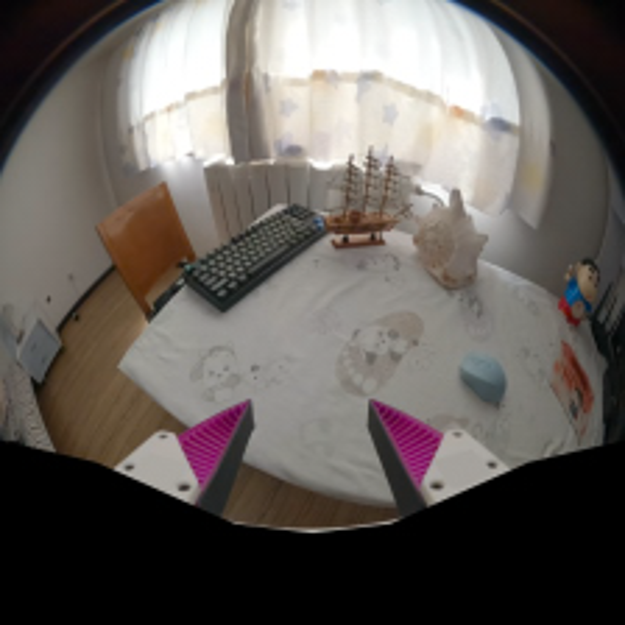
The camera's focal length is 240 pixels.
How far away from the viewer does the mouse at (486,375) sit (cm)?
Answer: I'd estimate 29.3 centimeters.
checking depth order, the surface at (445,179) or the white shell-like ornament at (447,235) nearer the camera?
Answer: The white shell-like ornament at (447,235) is closer.
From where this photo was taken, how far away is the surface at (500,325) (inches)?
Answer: Its depth is about 15.6 inches.
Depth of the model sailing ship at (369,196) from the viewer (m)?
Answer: Close to 0.453 meters.
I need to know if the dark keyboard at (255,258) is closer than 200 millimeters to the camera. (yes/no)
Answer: No.
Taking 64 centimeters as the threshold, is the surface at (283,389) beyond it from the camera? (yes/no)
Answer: No.
